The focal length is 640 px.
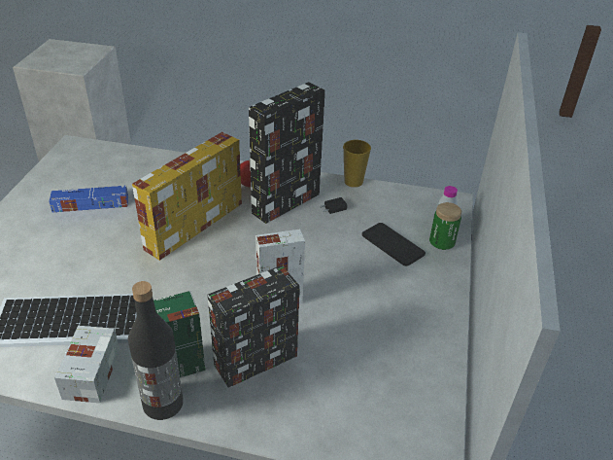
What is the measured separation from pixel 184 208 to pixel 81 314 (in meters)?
0.333

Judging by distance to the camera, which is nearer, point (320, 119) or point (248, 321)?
point (248, 321)

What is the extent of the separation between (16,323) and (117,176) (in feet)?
1.857

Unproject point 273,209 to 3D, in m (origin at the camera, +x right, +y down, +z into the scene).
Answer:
(-0.082, -0.051, 1.601)

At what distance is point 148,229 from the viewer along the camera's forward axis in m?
1.449

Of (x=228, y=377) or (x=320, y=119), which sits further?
(x=320, y=119)

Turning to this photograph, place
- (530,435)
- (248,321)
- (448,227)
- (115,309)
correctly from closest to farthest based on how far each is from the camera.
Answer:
(248,321)
(115,309)
(448,227)
(530,435)

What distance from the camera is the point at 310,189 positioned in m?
1.669

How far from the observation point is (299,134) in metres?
1.530

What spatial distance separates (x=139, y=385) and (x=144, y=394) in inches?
0.75

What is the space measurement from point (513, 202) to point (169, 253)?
0.785 meters

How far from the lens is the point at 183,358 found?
1203 millimetres

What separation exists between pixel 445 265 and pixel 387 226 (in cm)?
18.0

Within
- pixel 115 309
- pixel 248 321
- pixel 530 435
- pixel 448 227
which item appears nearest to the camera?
pixel 248 321

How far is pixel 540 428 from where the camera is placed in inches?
80.19

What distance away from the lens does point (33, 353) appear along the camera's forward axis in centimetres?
126.6

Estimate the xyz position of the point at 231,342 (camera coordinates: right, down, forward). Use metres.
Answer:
(-0.134, 0.202, 1.147)

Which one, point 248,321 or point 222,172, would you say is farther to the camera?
point 222,172

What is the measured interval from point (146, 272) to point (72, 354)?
313 millimetres

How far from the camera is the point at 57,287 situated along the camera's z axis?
141.1 centimetres

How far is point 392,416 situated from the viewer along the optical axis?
46.78 inches

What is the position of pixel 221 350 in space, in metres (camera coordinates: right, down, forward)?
(-0.155, 0.221, 1.172)

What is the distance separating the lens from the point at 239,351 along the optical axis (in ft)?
3.853
